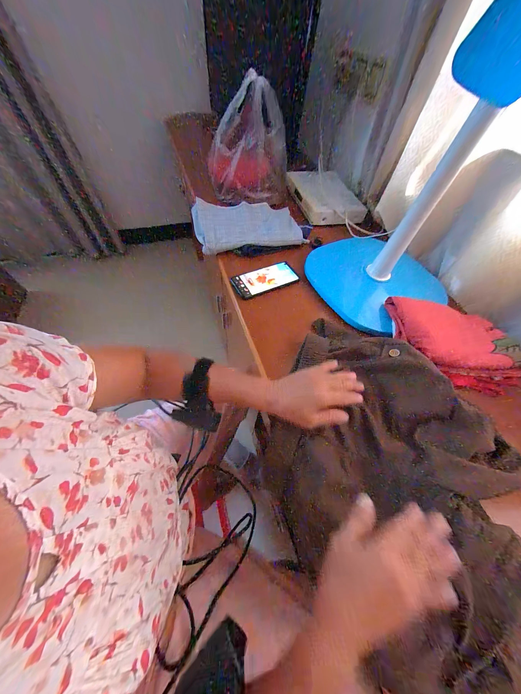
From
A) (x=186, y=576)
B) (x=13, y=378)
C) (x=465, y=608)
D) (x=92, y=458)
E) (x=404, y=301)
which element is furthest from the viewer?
(x=404, y=301)

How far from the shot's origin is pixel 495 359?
1.322 feet

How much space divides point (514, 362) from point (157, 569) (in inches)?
24.56

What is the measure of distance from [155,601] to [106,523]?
0.099 meters

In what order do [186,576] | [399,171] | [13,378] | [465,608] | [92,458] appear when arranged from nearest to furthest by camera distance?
1. [13,378]
2. [92,458]
3. [465,608]
4. [186,576]
5. [399,171]

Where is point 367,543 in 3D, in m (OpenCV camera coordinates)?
(0.107, 0.198, 0.223)

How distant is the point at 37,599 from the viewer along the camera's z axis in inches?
5.64

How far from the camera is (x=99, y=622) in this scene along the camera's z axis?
6.80 inches

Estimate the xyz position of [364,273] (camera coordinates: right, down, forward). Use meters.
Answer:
(0.275, -0.193, 0.586)

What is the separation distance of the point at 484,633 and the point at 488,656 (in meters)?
0.016

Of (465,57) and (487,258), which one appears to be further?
(487,258)

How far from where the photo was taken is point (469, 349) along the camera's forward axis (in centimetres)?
41.5

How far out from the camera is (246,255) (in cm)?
58.4

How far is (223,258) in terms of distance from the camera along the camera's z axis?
0.567 metres

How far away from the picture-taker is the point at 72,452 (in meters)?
0.196

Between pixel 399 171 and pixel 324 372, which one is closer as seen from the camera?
pixel 324 372

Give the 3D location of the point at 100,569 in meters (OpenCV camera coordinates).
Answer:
(-0.137, 0.191, 0.190)

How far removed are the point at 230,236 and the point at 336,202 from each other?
13.84 inches

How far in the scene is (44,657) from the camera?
13.9cm

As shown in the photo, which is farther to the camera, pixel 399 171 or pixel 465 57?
pixel 399 171

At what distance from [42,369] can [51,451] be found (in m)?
0.069

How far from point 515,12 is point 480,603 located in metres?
0.625

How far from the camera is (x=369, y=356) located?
0.395m
